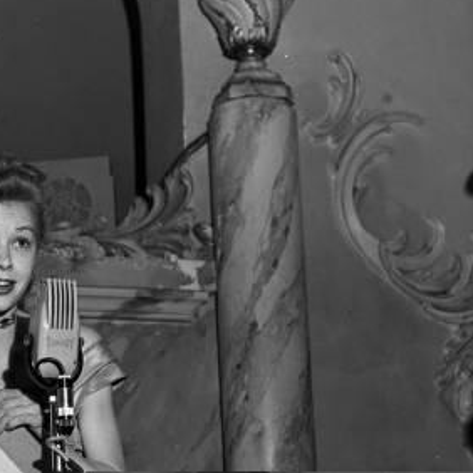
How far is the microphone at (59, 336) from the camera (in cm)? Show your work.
Edges: (56, 277), (56, 381)
Actual span parallel to the image plane ≈ 16.0 cm
Span in the image = 381 - 277 = 104 px
Focal length ≈ 1700 px
Distance from the camera = focal length · actual span / span in the image = 1700 · 16.0 / 104 = 261.5 cm
